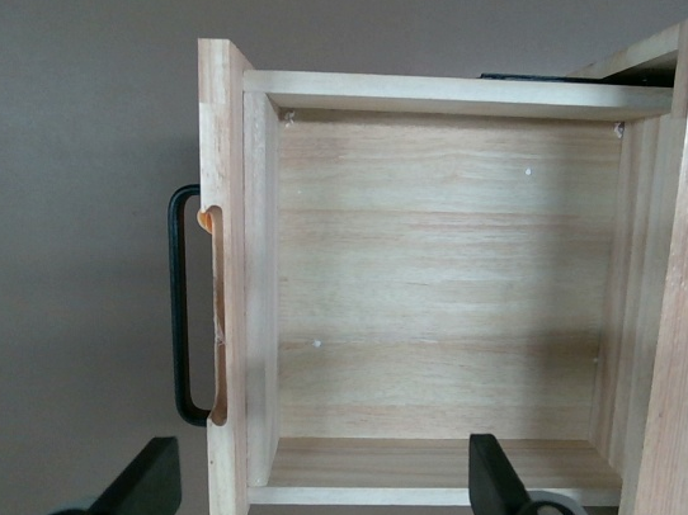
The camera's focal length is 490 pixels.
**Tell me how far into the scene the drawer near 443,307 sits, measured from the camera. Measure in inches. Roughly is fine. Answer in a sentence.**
The camera sees the drawer near 443,307 at a depth of 15 inches.

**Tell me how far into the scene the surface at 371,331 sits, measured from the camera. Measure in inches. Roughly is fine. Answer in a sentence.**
The camera sees the surface at 371,331 at a depth of 15 inches.

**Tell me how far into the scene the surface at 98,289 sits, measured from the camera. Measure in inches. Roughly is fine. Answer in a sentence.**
The camera sees the surface at 98,289 at a depth of 24 inches.

